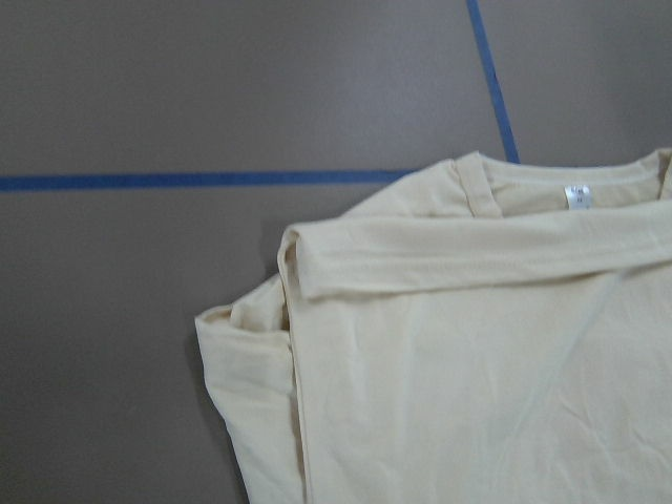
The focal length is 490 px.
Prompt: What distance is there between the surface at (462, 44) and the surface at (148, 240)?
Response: Approx. 27.2 centimetres

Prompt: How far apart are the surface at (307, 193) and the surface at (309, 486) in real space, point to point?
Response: Approx. 17.1 centimetres

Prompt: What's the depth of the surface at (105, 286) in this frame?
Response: Approx. 27.3 centimetres

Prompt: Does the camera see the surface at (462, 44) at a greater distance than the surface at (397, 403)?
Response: Yep

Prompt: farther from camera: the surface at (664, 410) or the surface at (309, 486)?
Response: The surface at (664, 410)

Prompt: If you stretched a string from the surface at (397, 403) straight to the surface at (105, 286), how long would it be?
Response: Approx. 17.6 centimetres

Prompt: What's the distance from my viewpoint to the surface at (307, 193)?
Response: Approx. 31.4 centimetres

